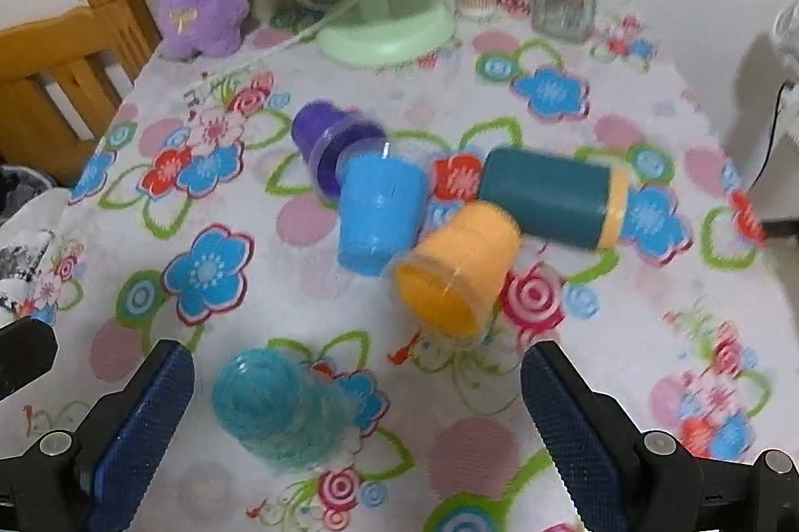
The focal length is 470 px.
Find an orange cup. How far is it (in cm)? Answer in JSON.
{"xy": [450, 278], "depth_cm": 25.9}
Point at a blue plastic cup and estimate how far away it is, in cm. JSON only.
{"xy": [382, 200], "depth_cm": 31.9}
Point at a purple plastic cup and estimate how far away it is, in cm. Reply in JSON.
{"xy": [323, 132], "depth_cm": 36.2}
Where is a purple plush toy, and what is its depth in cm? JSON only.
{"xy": [201, 5], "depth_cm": 52.9}
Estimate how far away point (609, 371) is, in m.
0.272
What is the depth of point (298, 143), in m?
0.401
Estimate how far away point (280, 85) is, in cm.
51.8
